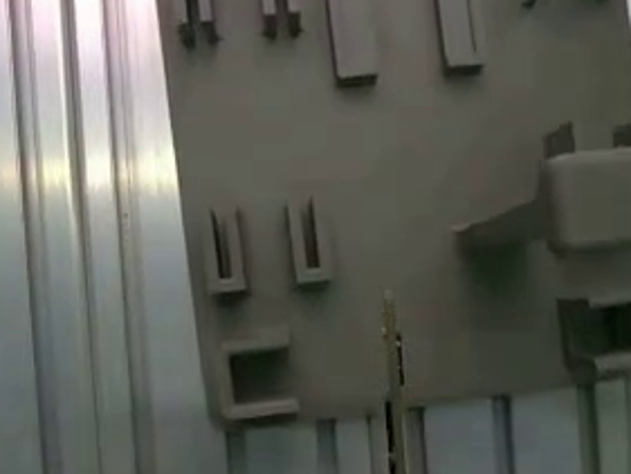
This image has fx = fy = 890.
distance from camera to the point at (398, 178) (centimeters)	39.2
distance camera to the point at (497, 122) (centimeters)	39.5
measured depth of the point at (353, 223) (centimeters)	38.9
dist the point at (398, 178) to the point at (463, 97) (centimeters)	4.6
